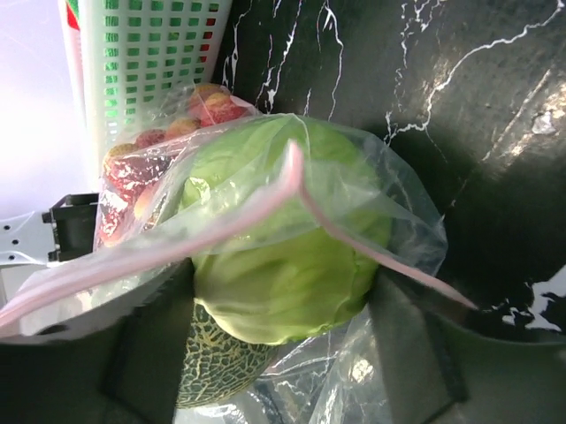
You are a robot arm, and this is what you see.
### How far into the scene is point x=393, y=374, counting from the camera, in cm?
11.1

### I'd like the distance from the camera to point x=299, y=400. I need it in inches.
10.0

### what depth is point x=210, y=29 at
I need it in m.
0.254

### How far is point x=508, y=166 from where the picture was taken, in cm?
11.2

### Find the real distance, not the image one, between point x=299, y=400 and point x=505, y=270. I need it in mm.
191

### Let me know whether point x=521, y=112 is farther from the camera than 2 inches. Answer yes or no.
yes

